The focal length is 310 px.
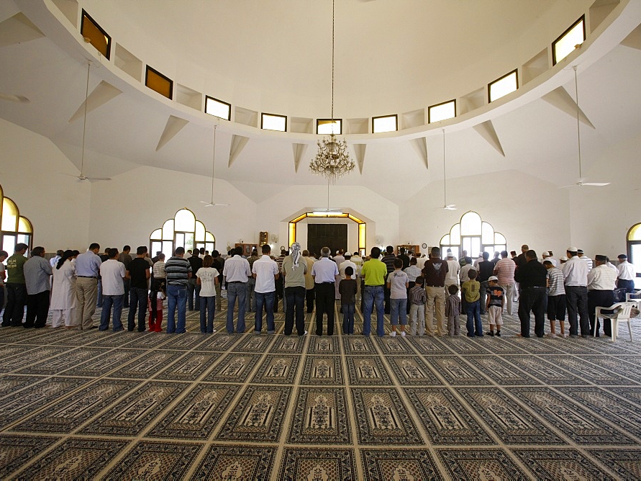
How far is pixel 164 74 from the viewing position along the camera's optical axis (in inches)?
360

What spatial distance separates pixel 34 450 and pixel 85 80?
8704 mm

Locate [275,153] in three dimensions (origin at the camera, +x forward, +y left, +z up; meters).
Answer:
(12.69, 1.79, 3.51)

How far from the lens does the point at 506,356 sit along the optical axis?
421 centimetres

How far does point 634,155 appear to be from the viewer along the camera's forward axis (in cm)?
811

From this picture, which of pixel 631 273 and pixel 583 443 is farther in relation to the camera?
pixel 631 273

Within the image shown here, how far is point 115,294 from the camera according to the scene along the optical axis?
5.29 meters

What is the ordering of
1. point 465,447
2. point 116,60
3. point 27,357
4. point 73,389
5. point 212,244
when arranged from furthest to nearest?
point 212,244 → point 116,60 → point 27,357 → point 73,389 → point 465,447

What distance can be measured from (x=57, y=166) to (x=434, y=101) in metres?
11.9

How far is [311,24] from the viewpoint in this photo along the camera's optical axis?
8843 mm

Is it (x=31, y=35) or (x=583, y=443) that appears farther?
(x=31, y=35)

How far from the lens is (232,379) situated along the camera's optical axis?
3319 millimetres

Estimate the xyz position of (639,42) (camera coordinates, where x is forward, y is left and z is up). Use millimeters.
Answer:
(6363, -6515, 4051)

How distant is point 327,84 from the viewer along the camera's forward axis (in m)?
11.2

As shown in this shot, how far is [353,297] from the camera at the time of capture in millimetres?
5344

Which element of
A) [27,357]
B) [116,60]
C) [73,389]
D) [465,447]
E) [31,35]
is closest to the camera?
[465,447]

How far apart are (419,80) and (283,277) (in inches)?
331

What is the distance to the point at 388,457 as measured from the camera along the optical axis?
2086mm

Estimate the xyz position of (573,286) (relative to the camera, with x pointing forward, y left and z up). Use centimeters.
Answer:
(529, -429, -77)

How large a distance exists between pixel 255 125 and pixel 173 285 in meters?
8.21

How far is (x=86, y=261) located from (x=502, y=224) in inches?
494

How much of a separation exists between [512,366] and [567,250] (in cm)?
286

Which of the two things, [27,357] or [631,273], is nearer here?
[27,357]
